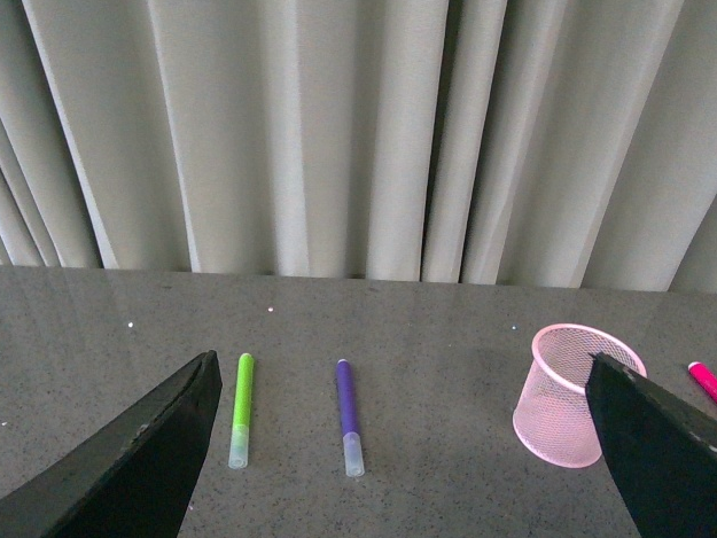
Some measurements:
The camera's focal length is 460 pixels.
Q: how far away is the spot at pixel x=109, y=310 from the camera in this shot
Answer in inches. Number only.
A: 22
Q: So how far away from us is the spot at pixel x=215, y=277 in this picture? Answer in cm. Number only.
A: 65
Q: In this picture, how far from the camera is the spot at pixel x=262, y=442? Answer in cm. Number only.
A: 41
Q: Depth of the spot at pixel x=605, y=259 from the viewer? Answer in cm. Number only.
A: 68
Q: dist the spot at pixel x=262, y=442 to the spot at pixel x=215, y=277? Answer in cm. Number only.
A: 30
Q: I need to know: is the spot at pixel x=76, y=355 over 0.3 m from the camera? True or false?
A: true
